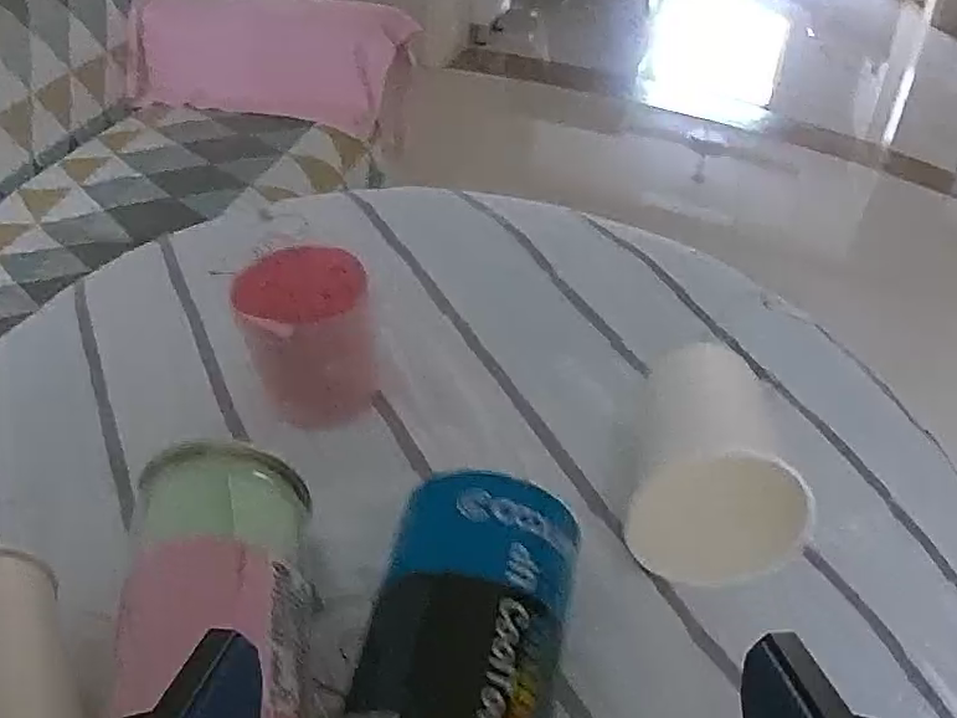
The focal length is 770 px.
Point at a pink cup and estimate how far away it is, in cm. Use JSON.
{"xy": [309, 336], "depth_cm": 29.2}
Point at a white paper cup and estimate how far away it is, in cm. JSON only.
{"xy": [708, 467], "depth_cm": 26.2}
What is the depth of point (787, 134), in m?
2.397
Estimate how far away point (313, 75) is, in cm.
124.9
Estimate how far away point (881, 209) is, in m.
2.092
